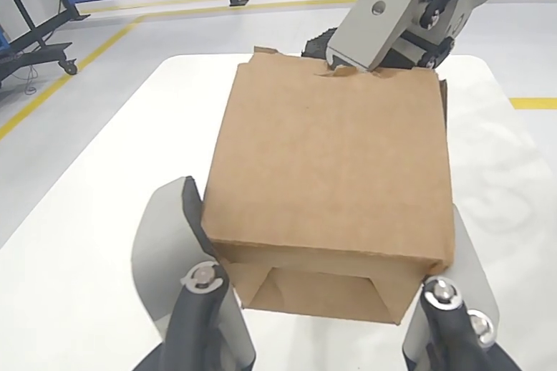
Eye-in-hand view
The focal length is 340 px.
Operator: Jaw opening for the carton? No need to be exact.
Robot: 79 millimeters
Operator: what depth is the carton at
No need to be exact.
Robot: 115 millimeters
